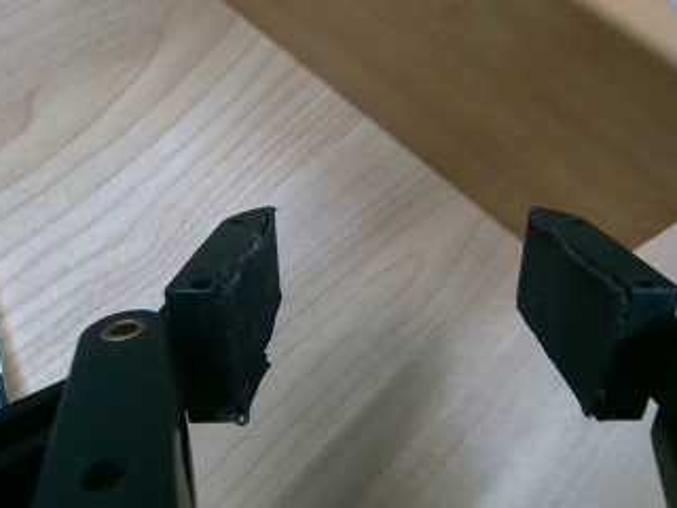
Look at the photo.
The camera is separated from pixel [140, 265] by 5.4 inches.
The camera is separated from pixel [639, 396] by 2.8 inches.
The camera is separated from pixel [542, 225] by 3.6 inches.
